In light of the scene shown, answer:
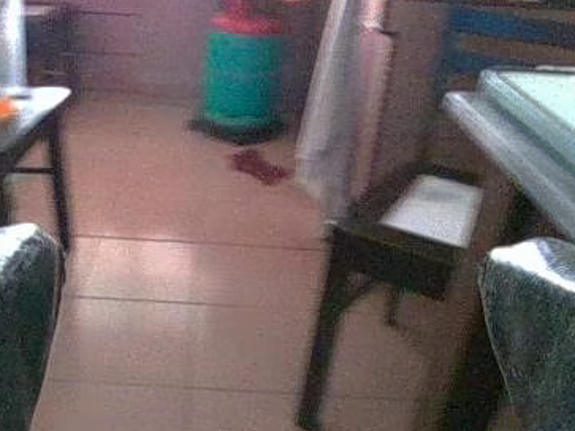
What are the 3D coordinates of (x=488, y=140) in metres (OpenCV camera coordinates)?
(0.161, -0.061, 0.546)

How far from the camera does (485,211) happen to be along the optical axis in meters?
0.614

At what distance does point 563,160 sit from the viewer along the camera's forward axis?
0.467 m

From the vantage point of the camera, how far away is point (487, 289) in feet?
0.349

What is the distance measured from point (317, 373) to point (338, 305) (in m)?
0.148

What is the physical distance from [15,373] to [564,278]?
7.1cm

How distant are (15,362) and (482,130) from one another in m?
0.524

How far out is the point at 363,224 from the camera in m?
0.994

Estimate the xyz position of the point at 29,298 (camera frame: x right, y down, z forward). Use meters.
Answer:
(-0.034, 0.011, 0.081)

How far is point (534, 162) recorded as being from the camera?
0.473 meters

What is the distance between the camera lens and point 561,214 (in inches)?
16.65

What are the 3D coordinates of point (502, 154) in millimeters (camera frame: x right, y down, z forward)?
(163, -46, 518)

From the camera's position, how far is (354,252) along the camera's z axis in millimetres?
975

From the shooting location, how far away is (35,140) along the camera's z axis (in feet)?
3.997

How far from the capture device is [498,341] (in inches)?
4.02
